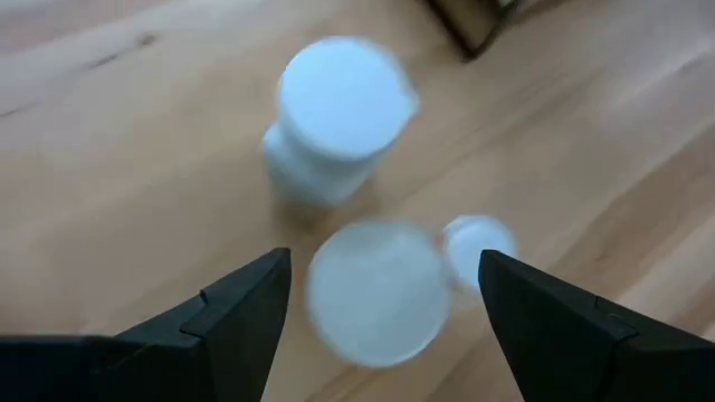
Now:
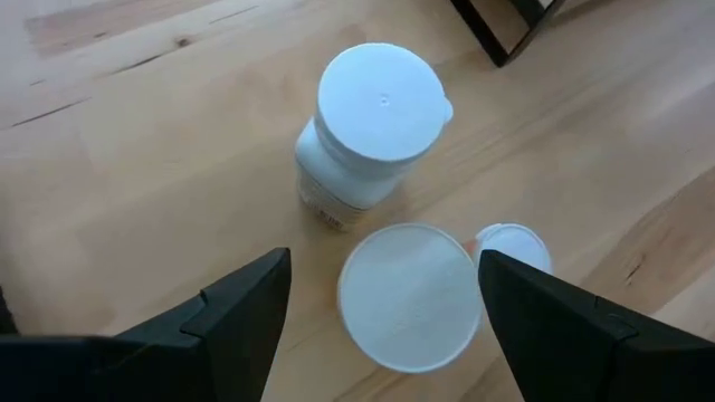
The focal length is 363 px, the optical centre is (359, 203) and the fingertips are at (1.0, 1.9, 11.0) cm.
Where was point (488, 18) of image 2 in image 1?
[457, 13]
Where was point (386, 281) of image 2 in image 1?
[353, 276]
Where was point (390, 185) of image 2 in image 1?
[355, 182]
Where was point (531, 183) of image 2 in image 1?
[499, 176]
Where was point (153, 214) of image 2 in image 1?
[125, 216]
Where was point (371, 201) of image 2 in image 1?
[338, 197]
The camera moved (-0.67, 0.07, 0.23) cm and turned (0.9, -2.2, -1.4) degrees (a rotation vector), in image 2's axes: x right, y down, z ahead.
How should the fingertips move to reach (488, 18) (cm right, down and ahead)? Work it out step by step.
In image 1: (457, 13)
Lens distortion: small, but the point shifts too little to triangulate reliably
Estimated depth ≈ 20.6 cm
Right of the camera ≈ 7.4 cm
Down from the camera ≈ -10.7 cm
Offset = (right, down, depth) − fingertips = (7.4, -10.7, 20.6) − (1.0, 1.9, 11.0) = (6.4, -12.6, 9.6) cm
Between the fingers? no
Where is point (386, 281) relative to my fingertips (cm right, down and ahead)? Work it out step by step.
In image 1: (353, 276)
Lens distortion: small
Without the rotation = (353, 276) rotated by (-0.9, 2.2, 1.4) degrees = (365, 282)
Disparity in x = 365 − 386 = -21 px
Pixels from centre = 365 − 359 = 6 px
Depth = (focal length × move right − pixels from centre × move ahead) ÷ disparity = (363 × (-0.67) − 6 × 0.23) ÷ (-21) = (-243.21 − 1.38) ÷ (-21) = -244.59 ÷ (-21) = 11.6 cm
Right of the camera = (x − centre x) × depth ÷ focal length = (386 − 359) × 11.6 ÷ 363 = 0.9 cm
Down from the camera = (y − centre y) × depth ÷ focal length = (281 − 203) × 11.6 ÷ 363 = 2.5 cm
Offset = (right, down, depth) − fingertips = (0.9, 2.5, 11.6) − (1.0, 1.9, 11.0) = (-0.1, 0.6, 0.6) cm
Between the fingers? yes
